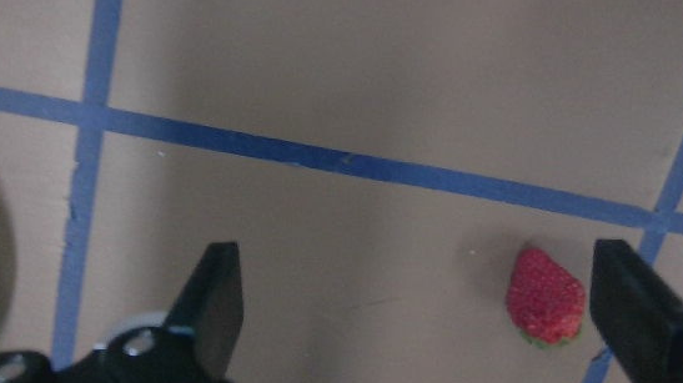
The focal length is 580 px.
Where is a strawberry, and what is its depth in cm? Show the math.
Location: (543, 297)
Endpoints: (535, 343), (555, 263)
Apparent size = √((555 − 535)² + (343 − 263)²) = 82 px
Actual size ≈ 3.3 cm
Distance = focal length × actual size / apparent size = 580 × 3.3 / 82 = 23.3 cm
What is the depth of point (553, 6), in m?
0.22
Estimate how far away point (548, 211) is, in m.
0.25
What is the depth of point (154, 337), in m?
0.10
